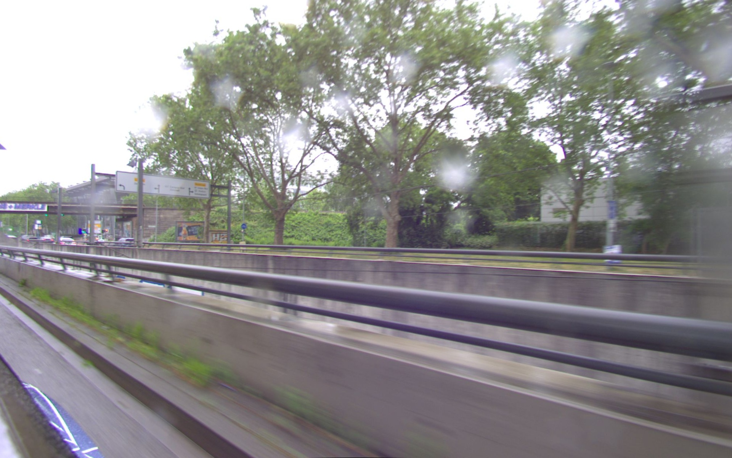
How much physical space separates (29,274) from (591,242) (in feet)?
130

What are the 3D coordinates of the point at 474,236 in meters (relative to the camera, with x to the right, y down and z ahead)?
(15.99, 1.22, 53.30)

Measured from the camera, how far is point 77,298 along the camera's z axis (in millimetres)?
6733

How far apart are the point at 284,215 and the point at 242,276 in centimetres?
2137

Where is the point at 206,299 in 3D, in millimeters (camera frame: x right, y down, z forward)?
(-7884, 3599, 19537)

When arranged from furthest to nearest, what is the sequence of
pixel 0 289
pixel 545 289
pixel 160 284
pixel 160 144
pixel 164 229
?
pixel 164 229 > pixel 160 144 > pixel 160 284 > pixel 0 289 > pixel 545 289

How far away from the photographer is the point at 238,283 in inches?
695

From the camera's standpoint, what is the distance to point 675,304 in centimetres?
741

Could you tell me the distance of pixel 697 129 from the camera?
2715cm

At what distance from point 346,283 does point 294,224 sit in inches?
2059

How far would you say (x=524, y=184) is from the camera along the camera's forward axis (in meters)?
30.7

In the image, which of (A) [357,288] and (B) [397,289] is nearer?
(B) [397,289]

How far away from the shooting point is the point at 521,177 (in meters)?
30.7

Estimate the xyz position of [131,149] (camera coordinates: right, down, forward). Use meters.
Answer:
(-27.27, -9.03, 45.39)

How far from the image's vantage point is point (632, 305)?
7852mm

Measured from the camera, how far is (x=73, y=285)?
23.0 feet

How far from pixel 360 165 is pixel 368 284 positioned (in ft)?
51.8

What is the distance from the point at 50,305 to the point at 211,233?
49984mm

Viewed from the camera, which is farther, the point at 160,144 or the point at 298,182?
the point at 298,182

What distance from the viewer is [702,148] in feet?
92.4

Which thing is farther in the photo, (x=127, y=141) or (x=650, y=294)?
(x=127, y=141)

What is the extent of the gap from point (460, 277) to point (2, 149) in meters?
25.8

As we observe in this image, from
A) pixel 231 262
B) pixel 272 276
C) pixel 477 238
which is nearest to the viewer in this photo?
pixel 272 276
